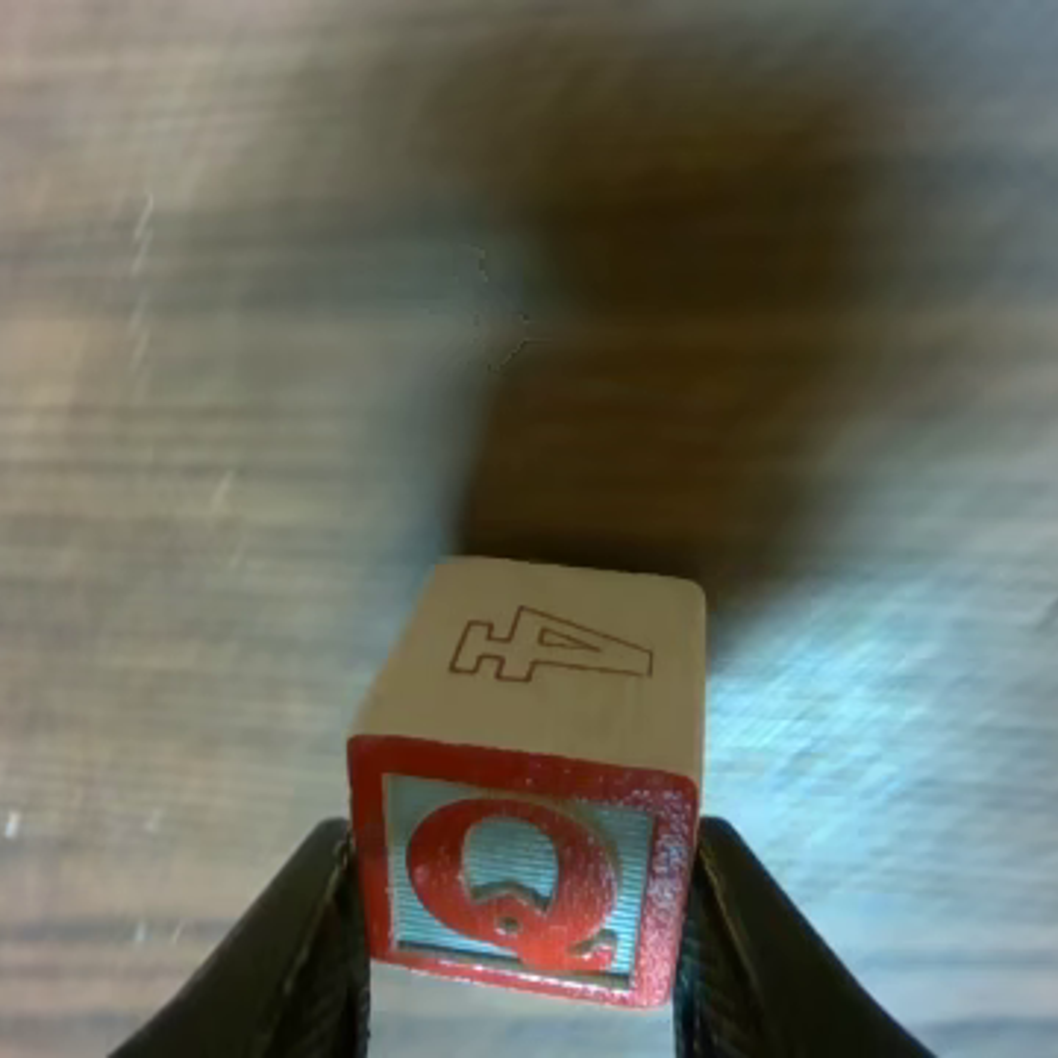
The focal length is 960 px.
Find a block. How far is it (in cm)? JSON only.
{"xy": [524, 747], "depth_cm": 8.3}
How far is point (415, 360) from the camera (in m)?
0.10
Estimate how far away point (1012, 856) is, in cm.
11.5
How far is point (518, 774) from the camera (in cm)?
8.3
